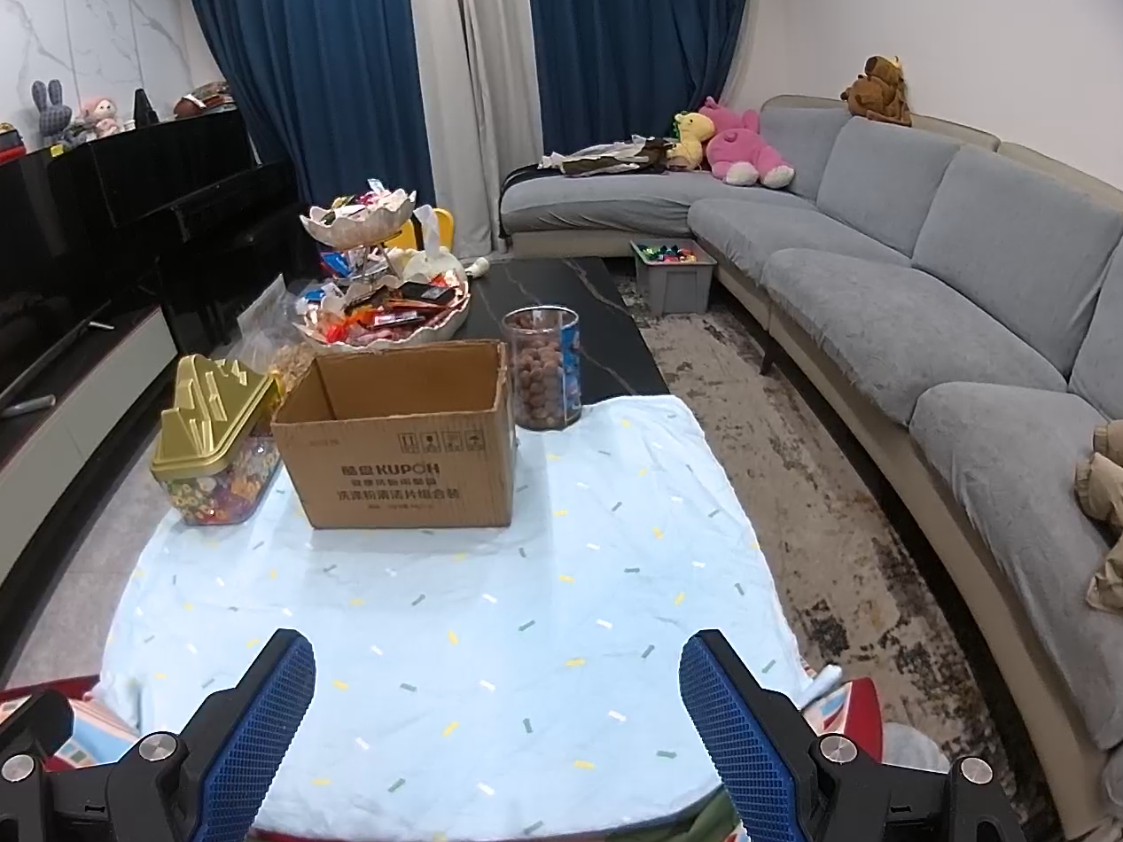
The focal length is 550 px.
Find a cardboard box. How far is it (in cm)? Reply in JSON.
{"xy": [402, 437], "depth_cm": 51.6}
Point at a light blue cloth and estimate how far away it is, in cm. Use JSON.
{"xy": [496, 674], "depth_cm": 45.2}
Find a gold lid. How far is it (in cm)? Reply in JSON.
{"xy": [215, 393], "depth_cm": 62.2}
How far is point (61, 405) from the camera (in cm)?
118.2
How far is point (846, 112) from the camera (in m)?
1.54
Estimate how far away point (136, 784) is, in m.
0.06
